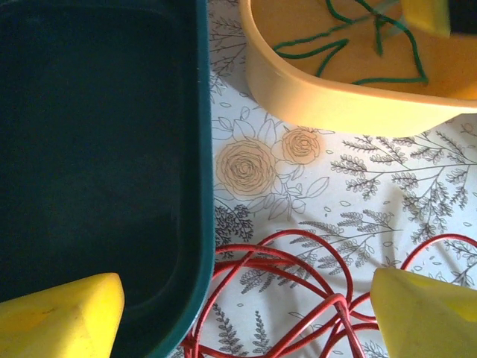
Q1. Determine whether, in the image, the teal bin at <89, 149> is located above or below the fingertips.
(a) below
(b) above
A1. (b) above

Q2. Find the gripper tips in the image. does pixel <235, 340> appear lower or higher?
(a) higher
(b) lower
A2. (b) lower

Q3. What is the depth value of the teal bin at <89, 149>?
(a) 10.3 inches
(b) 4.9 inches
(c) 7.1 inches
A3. (c) 7.1 inches

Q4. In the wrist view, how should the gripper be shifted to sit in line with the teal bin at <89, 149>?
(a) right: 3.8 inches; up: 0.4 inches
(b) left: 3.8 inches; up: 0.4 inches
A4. (b) left: 3.8 inches; up: 0.4 inches

